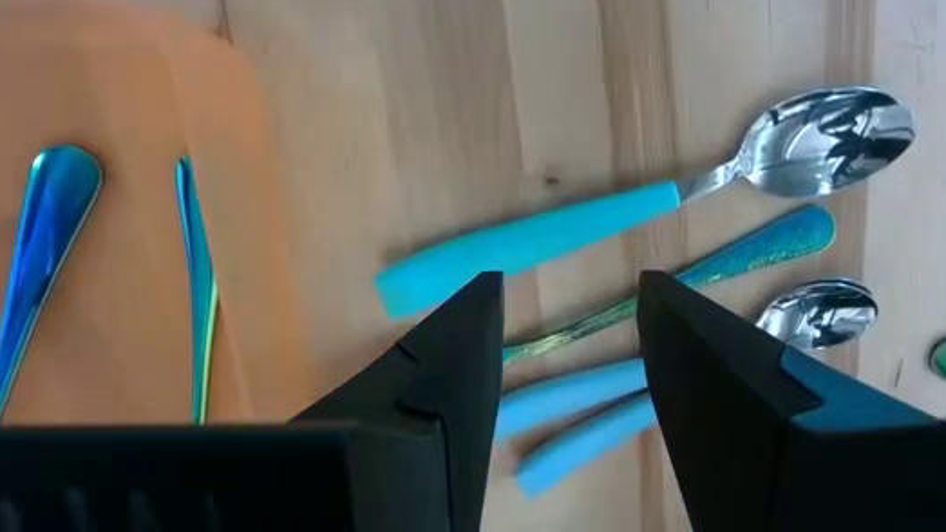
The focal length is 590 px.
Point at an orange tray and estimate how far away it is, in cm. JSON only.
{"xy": [84, 71], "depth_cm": 18.5}
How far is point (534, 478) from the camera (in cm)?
23.5
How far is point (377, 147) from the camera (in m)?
0.20
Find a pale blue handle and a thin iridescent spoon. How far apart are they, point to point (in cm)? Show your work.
Pale blue handle: pixel (509, 248), depth ≈ 20.9 cm
Thin iridescent spoon: pixel (203, 288), depth ≈ 20.6 cm
Offset in the image plane ≈ 10.8 cm
Depth offset = 20.9 − 20.6 = 0.3 cm
Total distance = √(offset in the image plane² + depth offset²) = √(10.8² + 0.3²) = 10.8 cm
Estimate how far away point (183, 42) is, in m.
0.19
